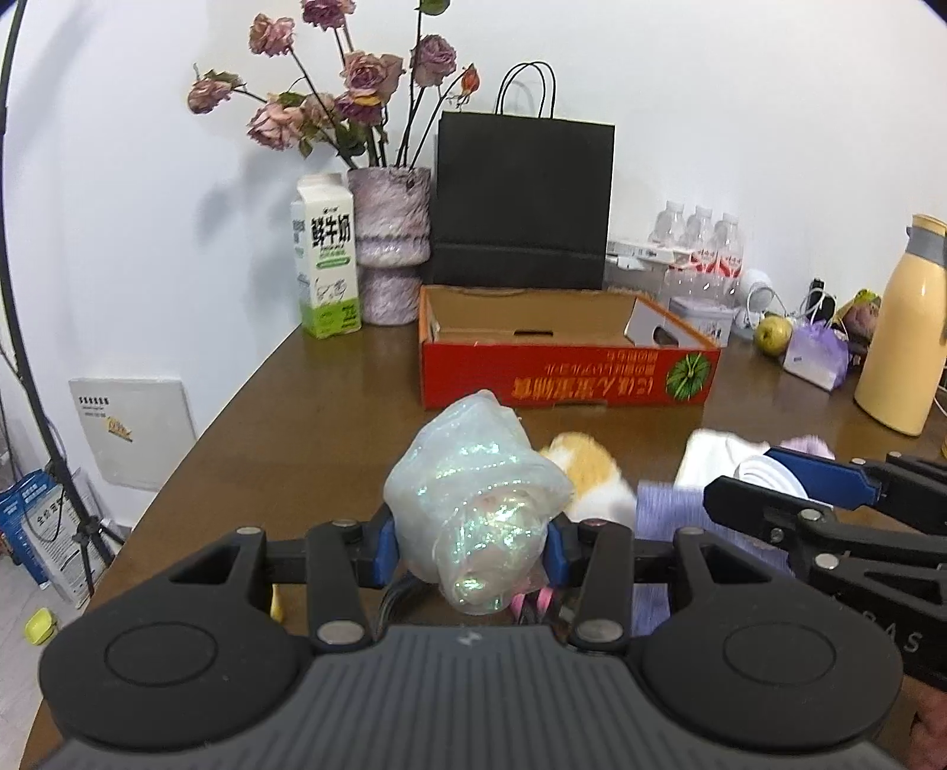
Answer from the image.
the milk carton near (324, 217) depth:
54 centimeters.
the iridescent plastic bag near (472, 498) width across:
5 centimeters.
